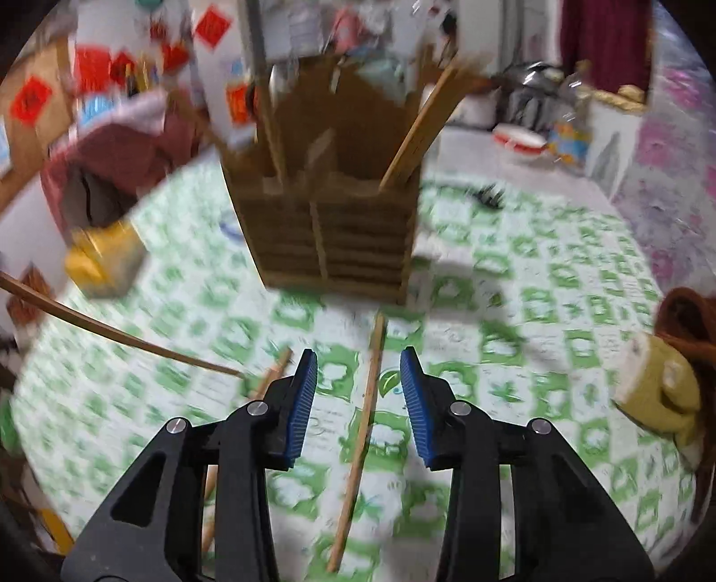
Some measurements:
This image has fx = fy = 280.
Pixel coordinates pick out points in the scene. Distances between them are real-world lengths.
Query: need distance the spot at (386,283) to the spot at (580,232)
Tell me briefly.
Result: It's about 33.1 cm.
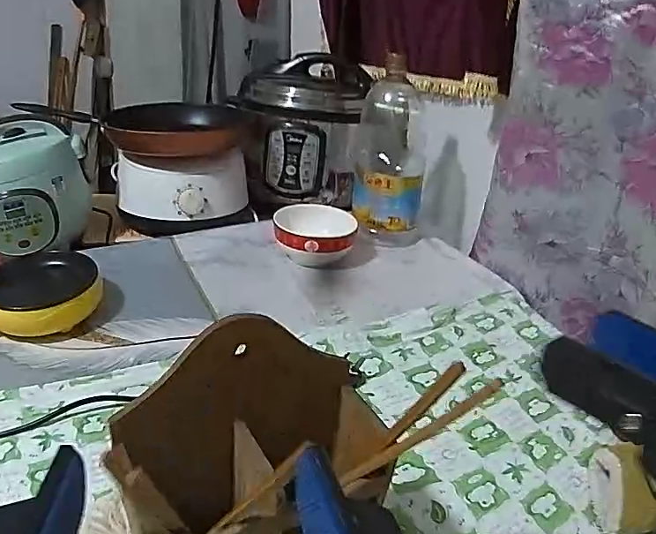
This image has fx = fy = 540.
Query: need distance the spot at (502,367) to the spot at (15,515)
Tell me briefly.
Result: It's about 57.0 cm.
